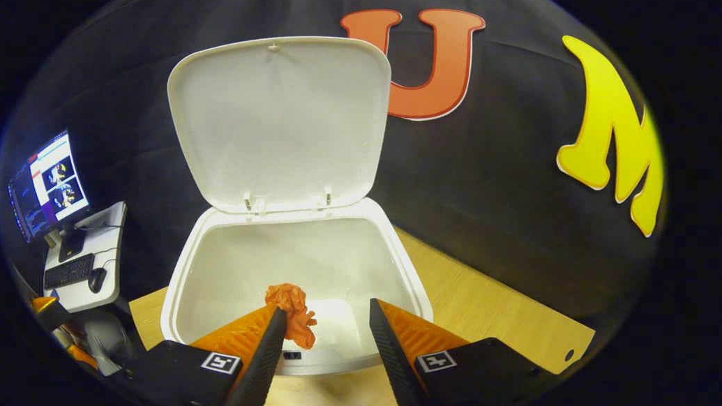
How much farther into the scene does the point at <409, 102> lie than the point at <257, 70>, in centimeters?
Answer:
25.0 centimeters.
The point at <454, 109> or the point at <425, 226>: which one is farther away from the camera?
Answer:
The point at <425, 226>.
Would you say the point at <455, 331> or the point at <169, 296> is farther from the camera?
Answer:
The point at <455, 331>.
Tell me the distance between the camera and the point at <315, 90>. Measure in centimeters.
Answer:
15.8 centimeters.
